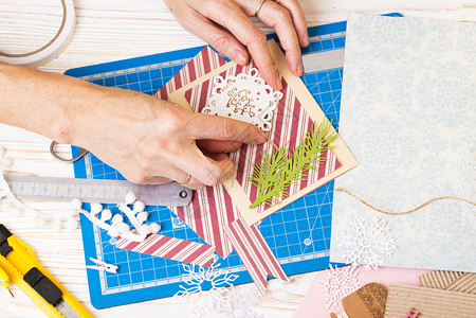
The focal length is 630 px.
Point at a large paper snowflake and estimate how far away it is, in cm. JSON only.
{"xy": [367, 242], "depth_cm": 56.1}
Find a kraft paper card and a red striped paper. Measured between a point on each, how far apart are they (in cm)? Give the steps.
Kraft paper card: pixel (268, 117), depth ~ 56.9 cm
Red striped paper: pixel (208, 197), depth ~ 57.3 cm
Gap across the image ~ 9.0 cm
Depth gap = 57.3 - 56.9 = 0.4 cm
Distance = sqrt(gap across the image**2 + depth gap**2) = sqrt(9.0**2 + 0.4**2) = 9.0 cm
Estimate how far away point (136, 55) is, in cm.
58.5
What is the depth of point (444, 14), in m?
0.580
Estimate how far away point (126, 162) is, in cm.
52.8
